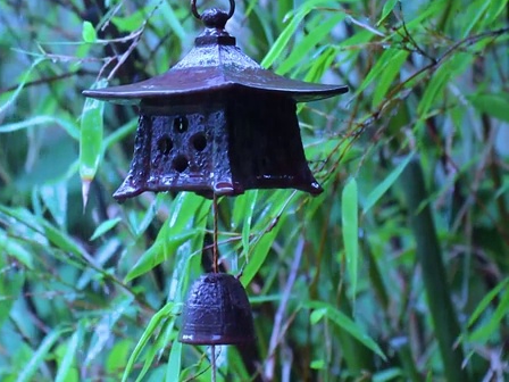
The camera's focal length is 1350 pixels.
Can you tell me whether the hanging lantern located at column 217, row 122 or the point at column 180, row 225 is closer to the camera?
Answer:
The hanging lantern located at column 217, row 122.
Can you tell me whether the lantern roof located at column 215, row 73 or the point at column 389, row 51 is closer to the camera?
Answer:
The lantern roof located at column 215, row 73.
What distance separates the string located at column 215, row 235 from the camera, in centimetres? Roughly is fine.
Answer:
63 centimetres.
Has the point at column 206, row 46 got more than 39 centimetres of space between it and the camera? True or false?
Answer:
True.
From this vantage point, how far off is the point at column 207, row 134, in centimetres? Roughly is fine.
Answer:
62 centimetres.
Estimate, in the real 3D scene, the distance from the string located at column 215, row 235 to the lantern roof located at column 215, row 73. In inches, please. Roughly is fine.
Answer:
3 inches.
